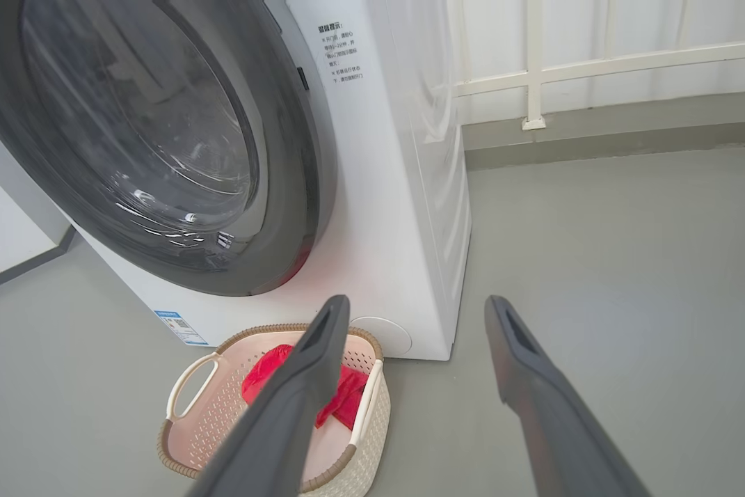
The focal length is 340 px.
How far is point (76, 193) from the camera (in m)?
0.444
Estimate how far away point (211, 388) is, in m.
0.489
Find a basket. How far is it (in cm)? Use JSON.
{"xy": [355, 447], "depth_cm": 33.8}
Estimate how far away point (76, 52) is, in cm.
34.8
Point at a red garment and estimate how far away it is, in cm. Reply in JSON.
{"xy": [342, 406], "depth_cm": 45.3}
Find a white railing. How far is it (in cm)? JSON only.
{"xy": [590, 67], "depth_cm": 91.3}
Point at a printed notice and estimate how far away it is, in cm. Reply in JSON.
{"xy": [339, 44], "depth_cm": 27.9}
